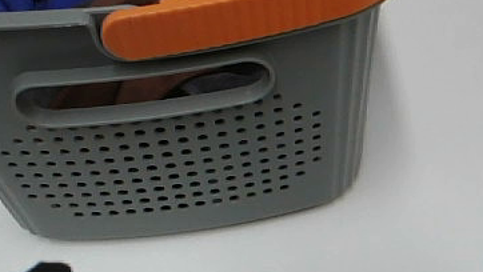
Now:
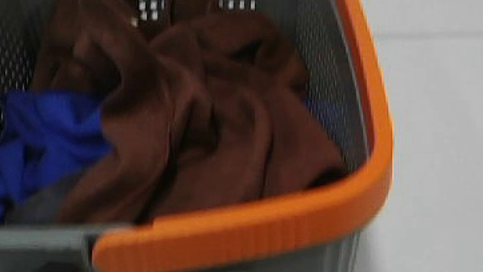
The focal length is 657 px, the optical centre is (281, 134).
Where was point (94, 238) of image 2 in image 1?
[101, 15]
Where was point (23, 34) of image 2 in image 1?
out of view
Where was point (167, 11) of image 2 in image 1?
out of view
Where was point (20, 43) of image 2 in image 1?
out of view
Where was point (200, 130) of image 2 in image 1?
out of view
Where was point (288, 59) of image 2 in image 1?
out of view
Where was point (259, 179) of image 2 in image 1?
out of view
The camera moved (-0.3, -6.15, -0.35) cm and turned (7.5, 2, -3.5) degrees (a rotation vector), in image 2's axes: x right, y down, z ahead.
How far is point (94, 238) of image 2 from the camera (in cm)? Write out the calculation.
In image 1: (101, 15)
Lens distortion: small
Corrected for the turn = (101, 15) rotated by (-7.5, -2, 3.5) degrees = (84, 90)
Shift in y = 90 - 238 = -148 px
Pixels from centre = 90 - 134 = -44 px
Depth = (focal length * move down - pixels from centre * move ahead) / shift = (657 * (-6.15) - (-44) * (-0.35)) / (-148) = (-4040.55 - 15.4) / (-148) = -4055.95 / (-148) = 27.4 cm
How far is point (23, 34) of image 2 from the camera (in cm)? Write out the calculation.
In image 1: out of view, so can't triangulate
Depth: about 56.6 cm
